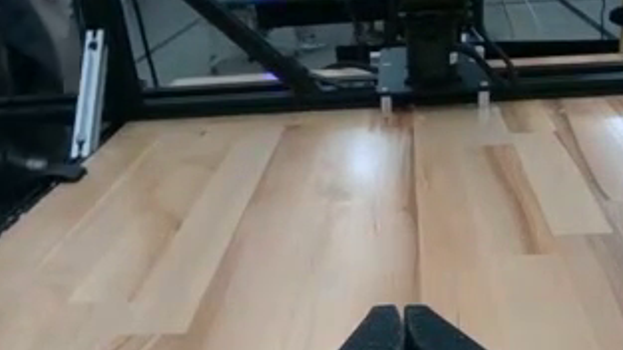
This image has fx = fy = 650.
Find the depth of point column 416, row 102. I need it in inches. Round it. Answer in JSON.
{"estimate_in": 28}

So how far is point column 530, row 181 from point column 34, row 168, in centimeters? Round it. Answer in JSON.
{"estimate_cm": 47}

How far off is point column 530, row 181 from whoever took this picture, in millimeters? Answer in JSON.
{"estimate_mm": 516}

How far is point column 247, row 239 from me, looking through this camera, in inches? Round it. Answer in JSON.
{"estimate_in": 19}

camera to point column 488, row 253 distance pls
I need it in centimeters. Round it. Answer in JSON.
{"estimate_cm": 42}

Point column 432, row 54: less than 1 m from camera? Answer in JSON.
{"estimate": true}

